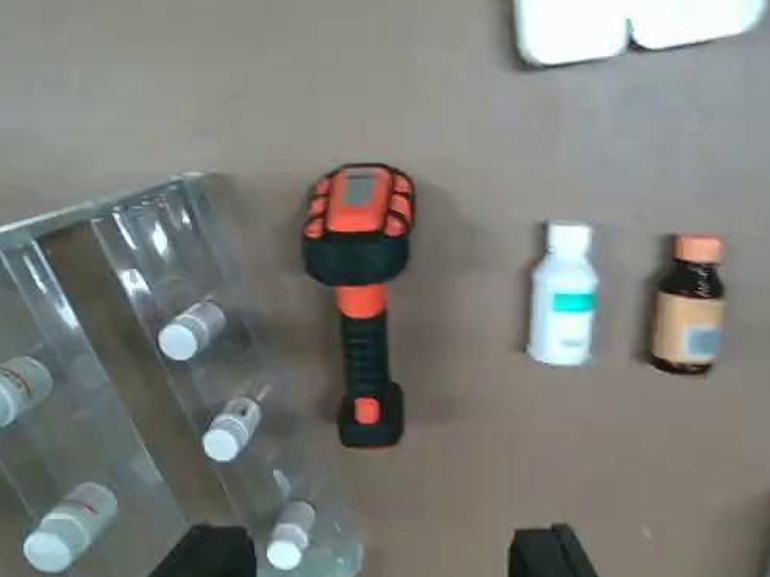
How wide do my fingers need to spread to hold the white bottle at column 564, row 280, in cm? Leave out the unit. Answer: 4.5
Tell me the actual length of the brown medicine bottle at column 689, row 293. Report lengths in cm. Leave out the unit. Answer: 10.1
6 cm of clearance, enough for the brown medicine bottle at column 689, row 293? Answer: yes
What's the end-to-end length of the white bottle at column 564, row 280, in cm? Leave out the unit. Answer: 10.2
